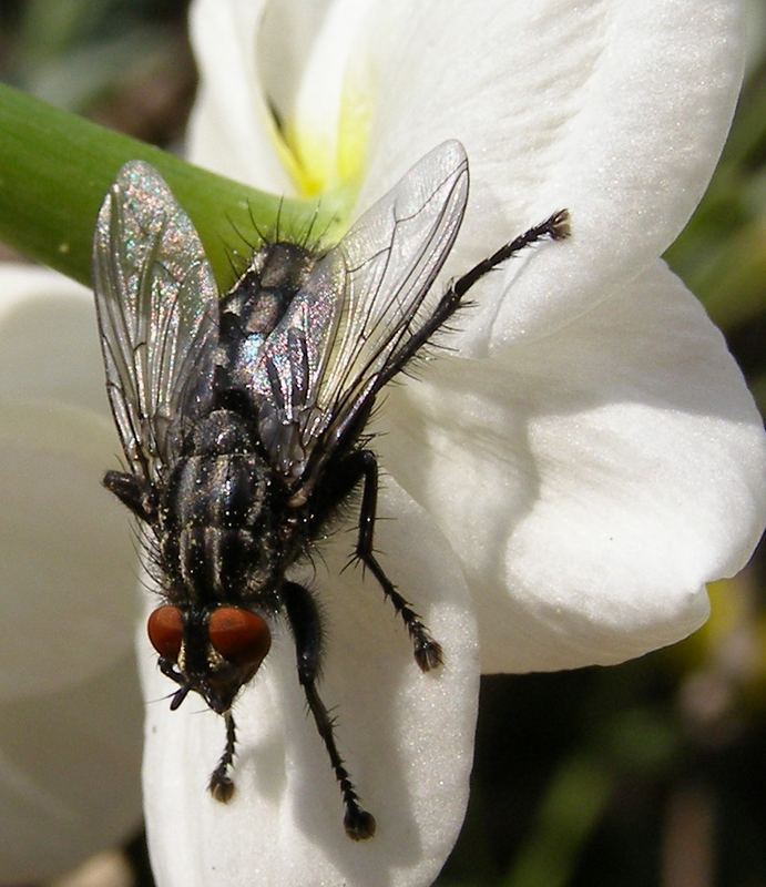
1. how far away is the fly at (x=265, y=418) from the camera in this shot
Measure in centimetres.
Roughly 6.0 centimetres.
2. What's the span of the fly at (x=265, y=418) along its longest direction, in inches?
I'd say 0.6 inches.
